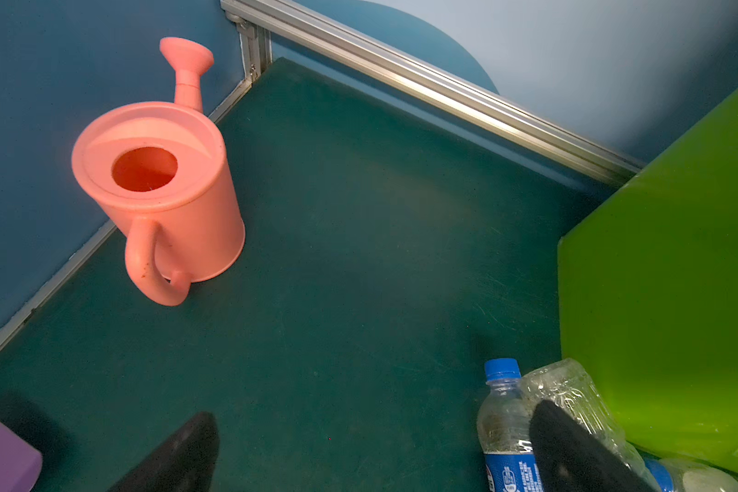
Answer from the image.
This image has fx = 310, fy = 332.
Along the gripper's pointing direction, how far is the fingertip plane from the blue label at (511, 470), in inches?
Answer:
3.0
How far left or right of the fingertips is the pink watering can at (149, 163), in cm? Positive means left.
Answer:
15.9
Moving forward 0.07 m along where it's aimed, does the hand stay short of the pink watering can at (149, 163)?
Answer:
yes
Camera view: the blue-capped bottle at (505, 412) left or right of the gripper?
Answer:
right
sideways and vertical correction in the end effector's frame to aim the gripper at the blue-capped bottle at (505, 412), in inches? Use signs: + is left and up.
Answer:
-4.6, -6.1
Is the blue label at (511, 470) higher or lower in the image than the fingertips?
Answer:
lower
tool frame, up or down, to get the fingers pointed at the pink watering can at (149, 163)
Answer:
up
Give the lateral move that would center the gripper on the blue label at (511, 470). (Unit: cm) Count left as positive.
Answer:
-11.2
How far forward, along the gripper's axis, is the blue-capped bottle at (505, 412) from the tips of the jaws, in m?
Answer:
0.109
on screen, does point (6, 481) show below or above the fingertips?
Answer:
below
